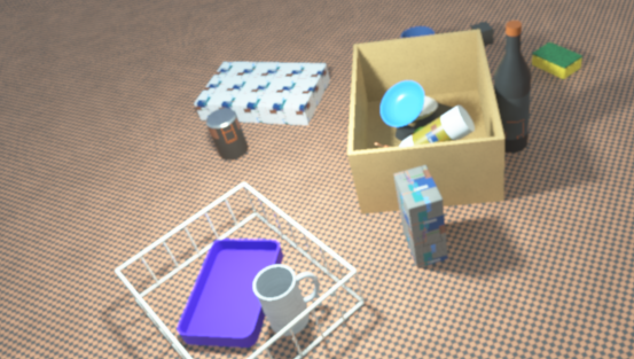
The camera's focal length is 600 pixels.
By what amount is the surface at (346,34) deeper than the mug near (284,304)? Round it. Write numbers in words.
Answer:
seventy-nine centimetres
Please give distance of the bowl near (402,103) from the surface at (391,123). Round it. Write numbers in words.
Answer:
six centimetres
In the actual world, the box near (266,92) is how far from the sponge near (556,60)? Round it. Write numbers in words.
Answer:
seventy-four centimetres
